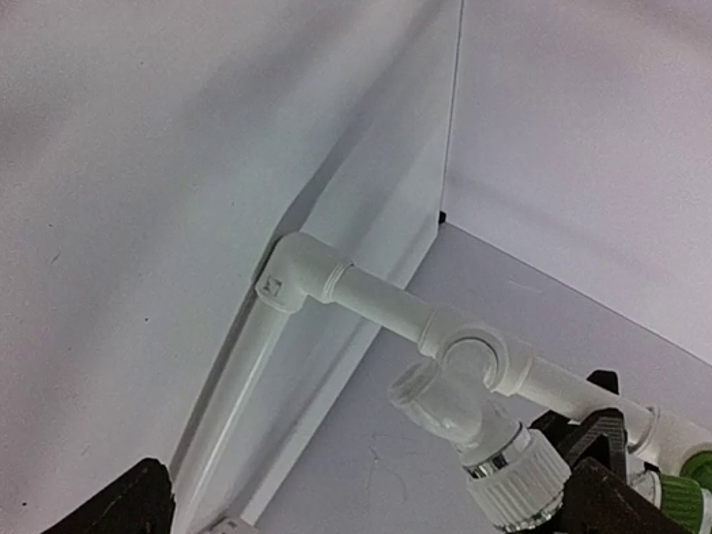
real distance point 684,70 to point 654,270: 374 mm
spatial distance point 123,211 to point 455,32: 366 mm
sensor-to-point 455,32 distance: 405 mm
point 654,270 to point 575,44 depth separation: 224 mm
